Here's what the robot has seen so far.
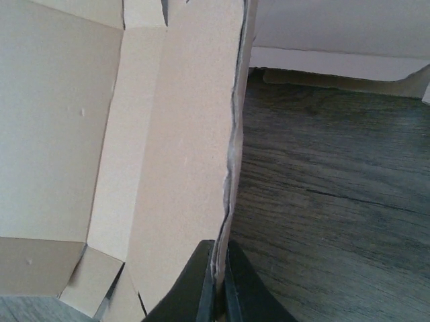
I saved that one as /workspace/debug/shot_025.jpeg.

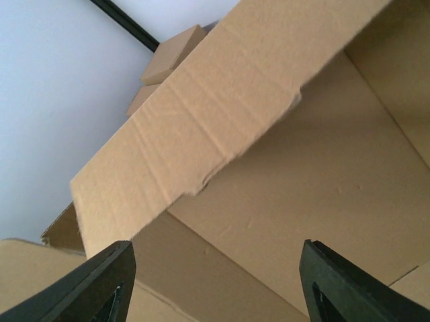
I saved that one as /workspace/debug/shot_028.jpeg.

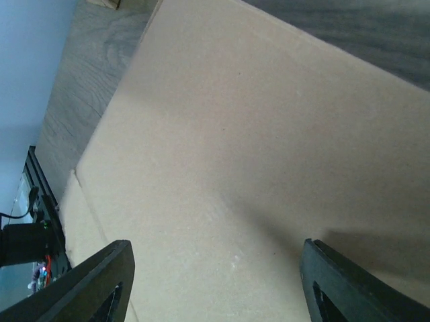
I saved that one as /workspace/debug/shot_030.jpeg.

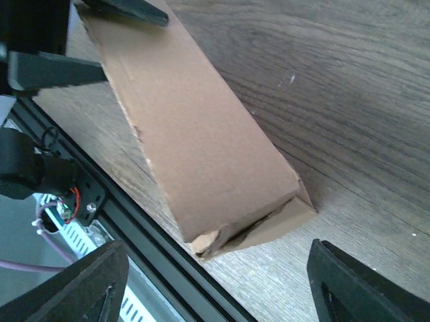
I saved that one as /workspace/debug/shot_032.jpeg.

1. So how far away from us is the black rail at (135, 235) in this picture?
Approx. 0.383 metres
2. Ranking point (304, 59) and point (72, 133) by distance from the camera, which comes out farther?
Point (72, 133)
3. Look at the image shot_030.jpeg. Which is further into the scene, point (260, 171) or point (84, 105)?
Point (84, 105)
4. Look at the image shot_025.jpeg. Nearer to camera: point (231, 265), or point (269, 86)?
Point (231, 265)
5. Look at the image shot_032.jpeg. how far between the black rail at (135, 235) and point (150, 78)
Approx. 0.289 metres
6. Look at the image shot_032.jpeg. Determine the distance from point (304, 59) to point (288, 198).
Approx. 0.259 metres
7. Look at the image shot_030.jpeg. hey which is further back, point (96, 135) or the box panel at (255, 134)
Point (96, 135)
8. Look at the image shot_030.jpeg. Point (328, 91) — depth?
Approx. 0.161 metres
